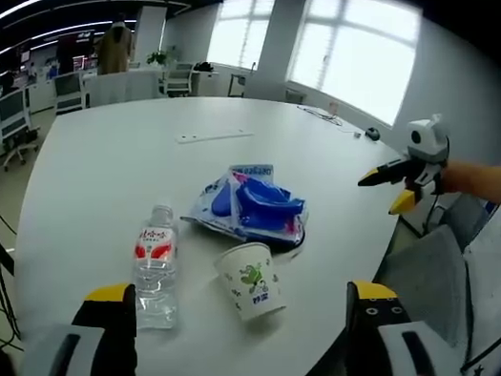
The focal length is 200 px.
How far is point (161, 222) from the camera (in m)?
0.25
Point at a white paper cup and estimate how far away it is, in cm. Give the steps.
Pixel: (245, 268)
Endpoints: (227, 289), (274, 271)
Span in pixels = sqrt((274 - 227)**2 + (289 - 271)**2) = 50 px
True span ~ 5.6 cm
Distance from the camera = focal length * true span / span in pixels = 200 * 5.6 / 50 = 22.4 cm
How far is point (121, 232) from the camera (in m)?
0.27
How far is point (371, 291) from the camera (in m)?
0.09
